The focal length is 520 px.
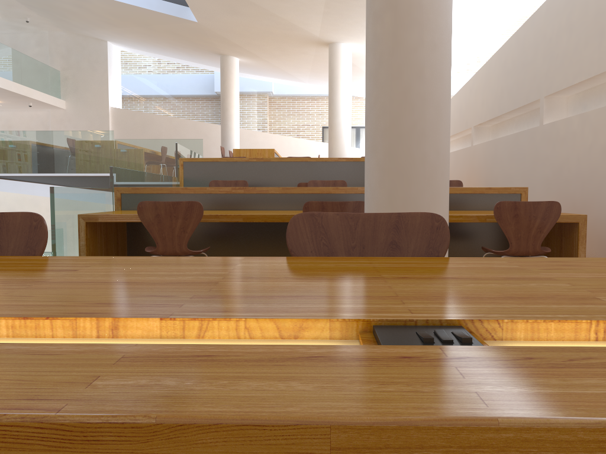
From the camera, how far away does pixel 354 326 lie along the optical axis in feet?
1.76

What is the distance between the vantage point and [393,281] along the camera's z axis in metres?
0.76

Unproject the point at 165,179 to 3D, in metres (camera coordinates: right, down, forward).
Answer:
(-1.60, -0.55, 6.11)

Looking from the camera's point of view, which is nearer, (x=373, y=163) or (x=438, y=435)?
(x=438, y=435)

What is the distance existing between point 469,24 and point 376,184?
6.21m

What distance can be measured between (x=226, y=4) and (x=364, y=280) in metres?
8.04

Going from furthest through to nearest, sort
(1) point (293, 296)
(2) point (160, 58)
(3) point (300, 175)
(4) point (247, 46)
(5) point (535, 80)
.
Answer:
1. (2) point (160, 58)
2. (4) point (247, 46)
3. (3) point (300, 175)
4. (5) point (535, 80)
5. (1) point (293, 296)

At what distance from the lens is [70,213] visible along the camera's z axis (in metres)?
3.23

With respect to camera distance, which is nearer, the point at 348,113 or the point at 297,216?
the point at 297,216

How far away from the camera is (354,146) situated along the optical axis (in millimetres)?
14004

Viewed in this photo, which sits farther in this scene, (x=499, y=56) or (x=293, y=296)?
(x=499, y=56)

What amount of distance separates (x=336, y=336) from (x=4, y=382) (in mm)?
297

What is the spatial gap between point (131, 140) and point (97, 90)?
5239 mm

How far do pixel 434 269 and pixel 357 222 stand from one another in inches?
16.1

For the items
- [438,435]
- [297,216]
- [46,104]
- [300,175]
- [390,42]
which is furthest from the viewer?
[46,104]

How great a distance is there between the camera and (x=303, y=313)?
1.83 feet

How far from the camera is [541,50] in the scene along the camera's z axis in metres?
5.01

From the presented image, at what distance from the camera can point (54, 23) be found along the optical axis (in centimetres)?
1287

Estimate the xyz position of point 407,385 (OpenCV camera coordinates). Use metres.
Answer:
(0.07, 0.11, 0.35)

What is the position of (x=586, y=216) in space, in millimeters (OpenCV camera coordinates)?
(1751, -64, 3246)

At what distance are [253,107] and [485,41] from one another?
313 inches

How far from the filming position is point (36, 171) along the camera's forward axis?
9.49 metres

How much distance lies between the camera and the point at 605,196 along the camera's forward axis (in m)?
3.91
